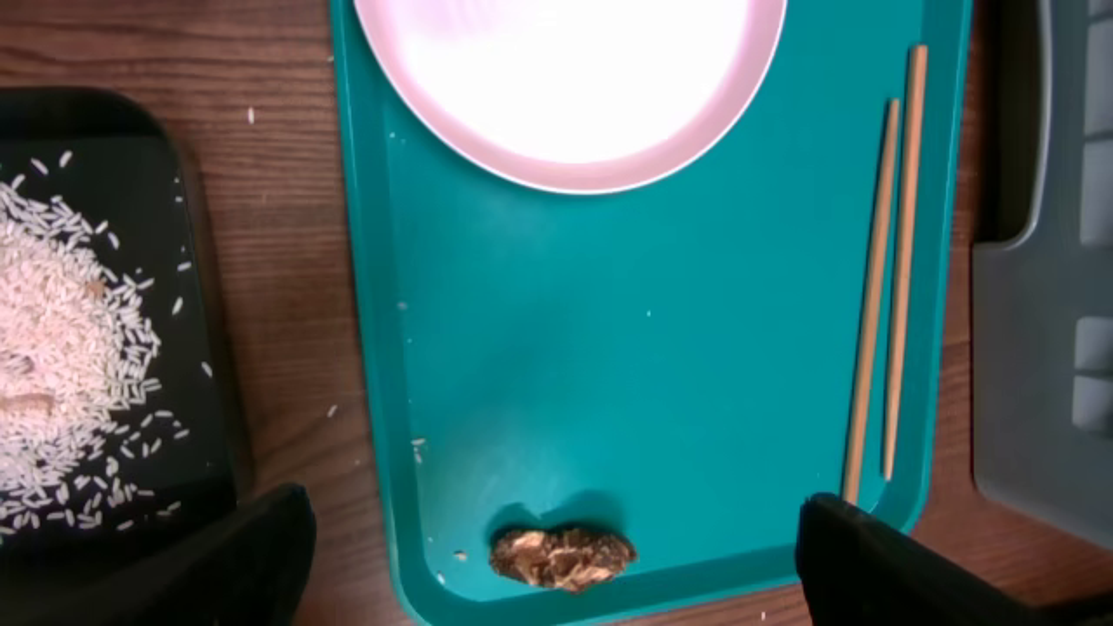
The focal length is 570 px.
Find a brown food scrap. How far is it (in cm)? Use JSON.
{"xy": [574, 559], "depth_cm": 27.4}
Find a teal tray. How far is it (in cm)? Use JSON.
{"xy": [613, 332], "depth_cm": 28.1}
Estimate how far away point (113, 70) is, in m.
0.218
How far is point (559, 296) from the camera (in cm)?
27.1
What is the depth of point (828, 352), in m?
0.312
